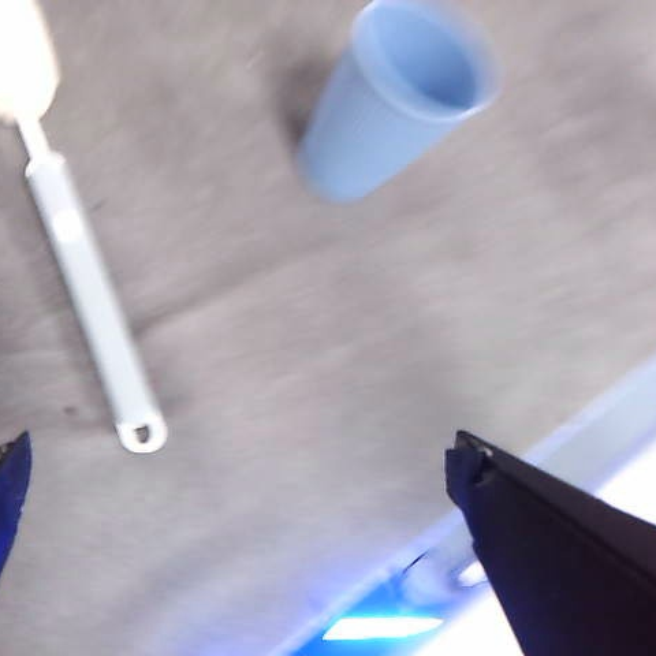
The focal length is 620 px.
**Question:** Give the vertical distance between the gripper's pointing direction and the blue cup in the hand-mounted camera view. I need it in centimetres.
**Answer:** Up: 8.3 cm

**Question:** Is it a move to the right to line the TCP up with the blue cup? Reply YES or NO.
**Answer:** YES

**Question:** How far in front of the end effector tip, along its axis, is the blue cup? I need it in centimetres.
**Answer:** 28.1 cm

